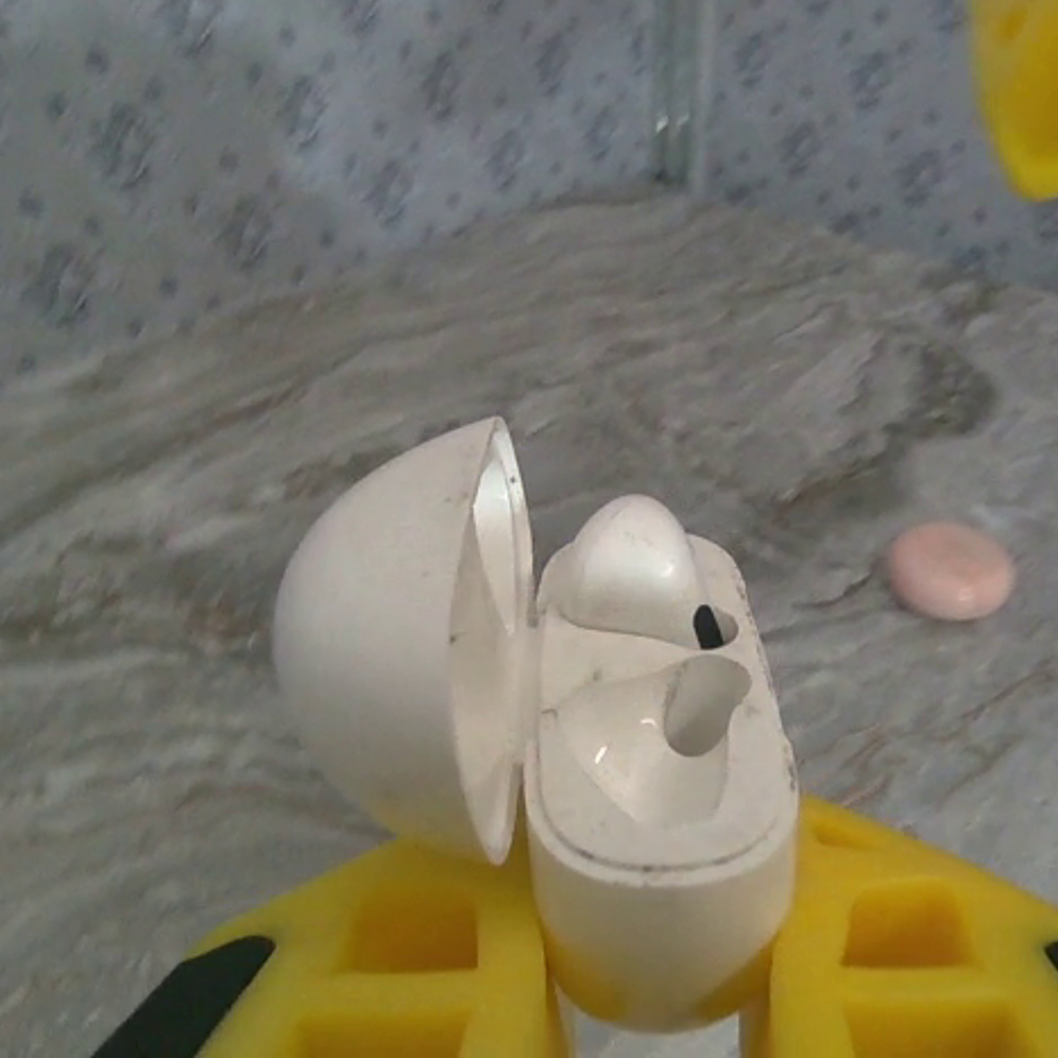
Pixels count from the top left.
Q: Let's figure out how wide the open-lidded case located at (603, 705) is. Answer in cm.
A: approx. 4.5 centimetres
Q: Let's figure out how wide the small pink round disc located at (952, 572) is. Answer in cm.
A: approx. 4.9 centimetres
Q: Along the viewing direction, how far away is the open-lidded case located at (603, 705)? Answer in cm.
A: approx. 7.2 centimetres
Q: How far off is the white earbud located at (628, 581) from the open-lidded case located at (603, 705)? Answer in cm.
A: approx. 1.3 centimetres
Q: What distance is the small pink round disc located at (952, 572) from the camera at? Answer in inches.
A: approx. 13.8 inches
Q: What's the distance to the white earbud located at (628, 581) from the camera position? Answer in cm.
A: approx. 8.0 centimetres
